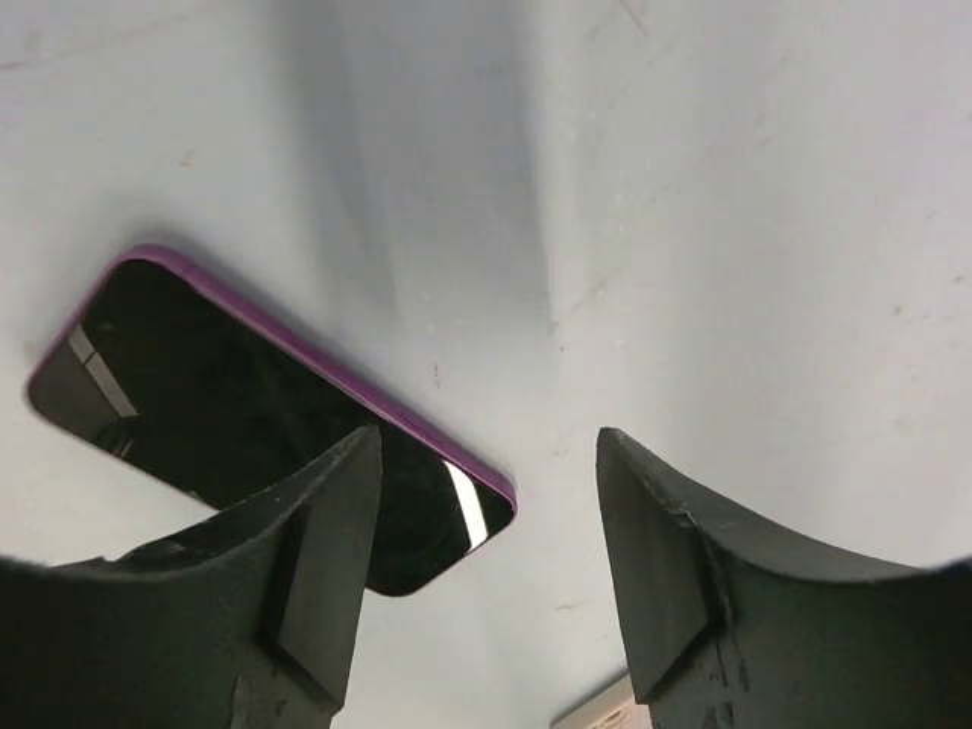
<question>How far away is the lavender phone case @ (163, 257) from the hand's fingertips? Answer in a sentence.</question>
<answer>Measured at the fingertips, my distance to the lavender phone case is 3.8 in.</answer>
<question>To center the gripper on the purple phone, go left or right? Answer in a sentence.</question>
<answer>From the hand's current position, the purple phone is to the left.</answer>
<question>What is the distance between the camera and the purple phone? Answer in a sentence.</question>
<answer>The depth at the purple phone is 6.6 in.</answer>
